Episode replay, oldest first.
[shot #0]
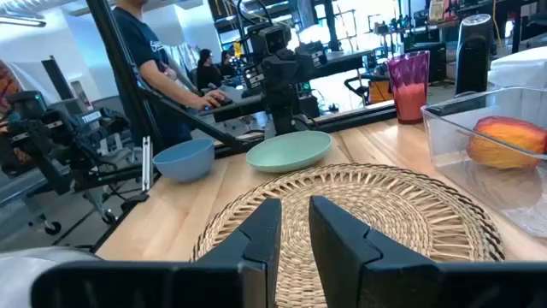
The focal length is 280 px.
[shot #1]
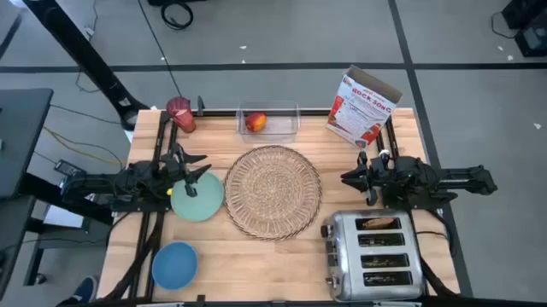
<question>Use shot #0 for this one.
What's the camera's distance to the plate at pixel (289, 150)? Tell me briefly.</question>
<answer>The plate at pixel (289, 150) is at a depth of 66.6 centimeters.</answer>
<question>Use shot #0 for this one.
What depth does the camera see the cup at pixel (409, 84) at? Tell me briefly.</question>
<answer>From the lens, the cup at pixel (409, 84) is about 64.3 centimeters away.</answer>
